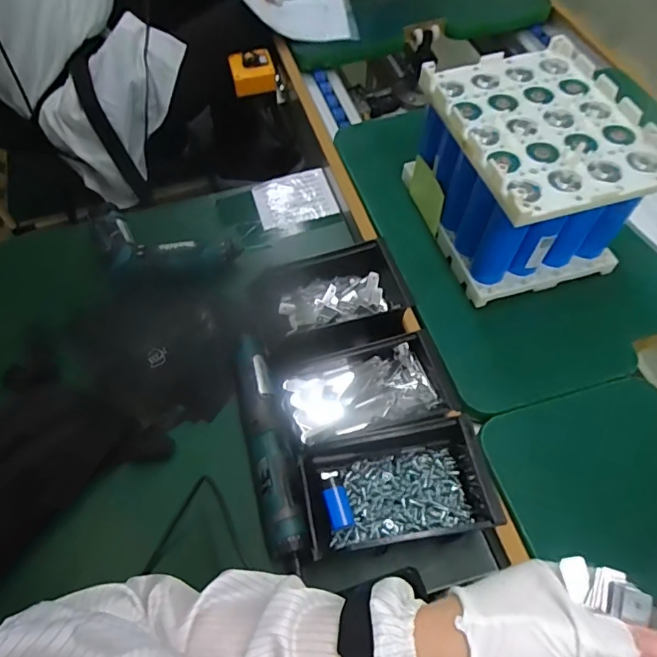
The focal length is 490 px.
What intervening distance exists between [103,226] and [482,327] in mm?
545

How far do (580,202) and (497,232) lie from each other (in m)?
0.08

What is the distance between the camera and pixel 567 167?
0.51 meters

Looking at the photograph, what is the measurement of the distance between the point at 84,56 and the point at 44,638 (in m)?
0.97

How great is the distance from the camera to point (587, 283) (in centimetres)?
64.1

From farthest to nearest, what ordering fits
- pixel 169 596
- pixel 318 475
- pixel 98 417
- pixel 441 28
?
pixel 441 28
pixel 98 417
pixel 318 475
pixel 169 596

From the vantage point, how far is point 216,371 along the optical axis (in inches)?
23.53

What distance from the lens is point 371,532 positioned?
461 millimetres

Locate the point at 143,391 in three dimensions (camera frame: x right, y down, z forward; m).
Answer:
(-0.227, 0.078, 0.585)

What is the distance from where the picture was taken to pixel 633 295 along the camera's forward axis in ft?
2.06

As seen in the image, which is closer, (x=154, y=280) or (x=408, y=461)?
(x=408, y=461)

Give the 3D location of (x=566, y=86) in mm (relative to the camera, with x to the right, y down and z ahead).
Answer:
(262, -267, 577)

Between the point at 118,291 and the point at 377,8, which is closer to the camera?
the point at 118,291

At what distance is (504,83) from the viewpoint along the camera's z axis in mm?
584

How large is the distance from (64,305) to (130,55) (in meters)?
0.51

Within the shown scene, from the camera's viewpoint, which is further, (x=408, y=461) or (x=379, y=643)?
(x=408, y=461)

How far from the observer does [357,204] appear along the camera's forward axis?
69.7cm

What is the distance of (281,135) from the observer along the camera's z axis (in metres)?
0.94

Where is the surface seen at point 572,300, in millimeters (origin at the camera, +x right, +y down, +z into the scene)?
(306, -33, 642)

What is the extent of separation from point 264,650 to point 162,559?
0.23m

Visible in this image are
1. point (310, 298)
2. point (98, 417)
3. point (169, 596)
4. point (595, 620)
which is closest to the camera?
point (595, 620)

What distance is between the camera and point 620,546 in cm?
66.5

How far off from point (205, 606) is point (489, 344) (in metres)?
0.48
